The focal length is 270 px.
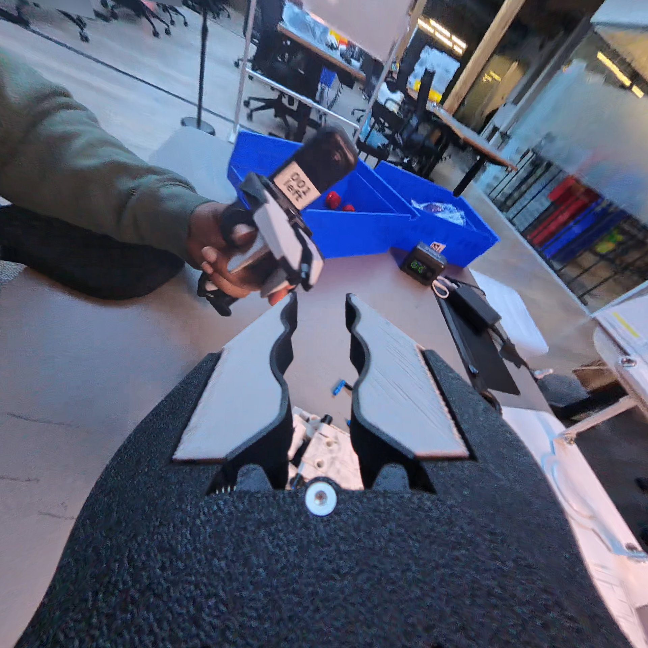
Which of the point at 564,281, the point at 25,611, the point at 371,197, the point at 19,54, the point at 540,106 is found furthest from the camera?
the point at 540,106

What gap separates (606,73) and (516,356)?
5.907 metres

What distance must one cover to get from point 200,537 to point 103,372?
0.853ft

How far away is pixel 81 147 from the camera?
0.890 ft

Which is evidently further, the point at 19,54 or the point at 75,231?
the point at 19,54

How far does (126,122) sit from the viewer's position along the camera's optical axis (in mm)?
1850

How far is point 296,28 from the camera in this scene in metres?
2.174

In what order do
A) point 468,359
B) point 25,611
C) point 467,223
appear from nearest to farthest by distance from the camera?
point 25,611 < point 468,359 < point 467,223

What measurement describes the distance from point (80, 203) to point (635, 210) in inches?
193.80

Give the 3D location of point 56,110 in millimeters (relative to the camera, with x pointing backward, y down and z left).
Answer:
(-274, -215, 269)

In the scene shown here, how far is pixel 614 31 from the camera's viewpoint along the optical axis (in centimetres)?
376.3

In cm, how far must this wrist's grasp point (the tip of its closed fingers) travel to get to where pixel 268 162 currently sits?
45.3

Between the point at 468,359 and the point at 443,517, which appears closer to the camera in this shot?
the point at 443,517

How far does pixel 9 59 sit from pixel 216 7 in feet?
21.953

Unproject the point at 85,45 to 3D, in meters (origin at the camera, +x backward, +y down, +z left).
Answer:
(-2.320, -2.380, 2.035)

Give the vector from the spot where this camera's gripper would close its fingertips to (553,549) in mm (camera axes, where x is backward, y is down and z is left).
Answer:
(104, 55, -41)

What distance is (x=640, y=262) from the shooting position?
3.281 meters

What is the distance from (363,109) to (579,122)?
10.356ft

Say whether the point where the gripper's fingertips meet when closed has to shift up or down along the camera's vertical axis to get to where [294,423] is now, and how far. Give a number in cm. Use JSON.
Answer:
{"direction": "down", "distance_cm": 8.9}

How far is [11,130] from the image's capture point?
0.254m

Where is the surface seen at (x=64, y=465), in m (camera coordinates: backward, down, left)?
(-0.194, 0.101, 0.185)

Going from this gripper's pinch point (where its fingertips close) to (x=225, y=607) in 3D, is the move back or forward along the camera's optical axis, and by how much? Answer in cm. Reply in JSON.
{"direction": "back", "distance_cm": 11.3}

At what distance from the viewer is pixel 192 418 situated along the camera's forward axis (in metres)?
0.071

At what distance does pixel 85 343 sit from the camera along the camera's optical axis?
249mm

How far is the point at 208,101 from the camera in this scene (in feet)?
8.592

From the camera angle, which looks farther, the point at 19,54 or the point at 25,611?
the point at 19,54

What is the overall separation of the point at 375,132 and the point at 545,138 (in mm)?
3967
